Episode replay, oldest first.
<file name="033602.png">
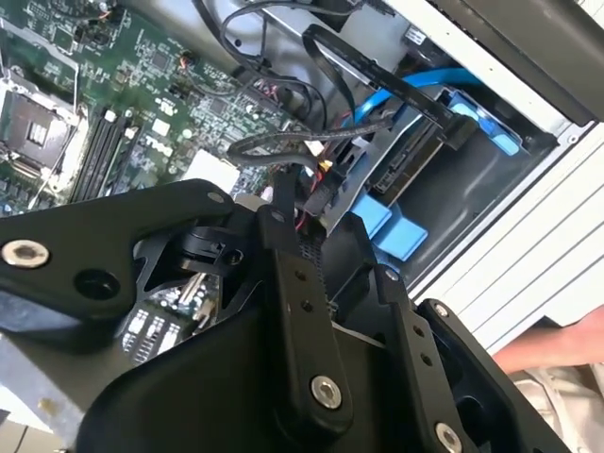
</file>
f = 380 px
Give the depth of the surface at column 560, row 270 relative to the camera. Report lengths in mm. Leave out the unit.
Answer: 432
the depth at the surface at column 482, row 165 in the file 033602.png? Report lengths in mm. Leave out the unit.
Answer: 253
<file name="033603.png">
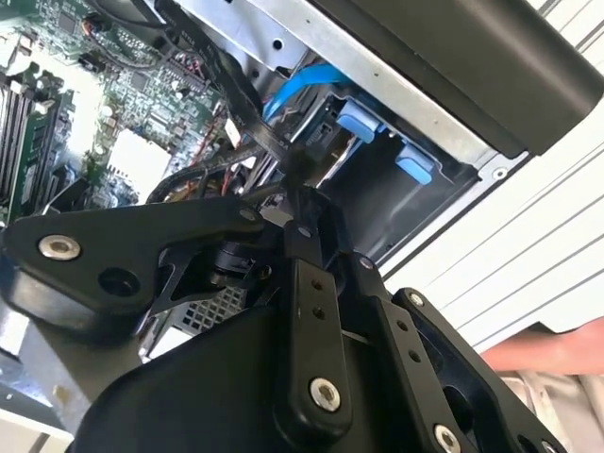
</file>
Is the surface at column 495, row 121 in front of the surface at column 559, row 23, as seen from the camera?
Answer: yes
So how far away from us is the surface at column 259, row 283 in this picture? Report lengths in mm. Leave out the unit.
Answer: 112
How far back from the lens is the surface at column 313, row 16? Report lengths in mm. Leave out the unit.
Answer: 119
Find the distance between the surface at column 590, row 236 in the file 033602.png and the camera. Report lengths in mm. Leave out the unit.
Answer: 407
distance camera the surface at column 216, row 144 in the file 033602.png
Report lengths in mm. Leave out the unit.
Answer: 352
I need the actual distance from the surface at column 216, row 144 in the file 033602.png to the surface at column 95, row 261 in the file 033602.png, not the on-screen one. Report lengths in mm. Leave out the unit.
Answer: 296
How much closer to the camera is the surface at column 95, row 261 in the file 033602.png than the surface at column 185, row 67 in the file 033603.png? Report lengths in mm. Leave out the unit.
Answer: 206
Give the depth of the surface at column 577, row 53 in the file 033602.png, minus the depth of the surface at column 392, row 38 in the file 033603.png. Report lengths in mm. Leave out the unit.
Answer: 56
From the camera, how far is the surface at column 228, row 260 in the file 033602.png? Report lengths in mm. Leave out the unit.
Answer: 109
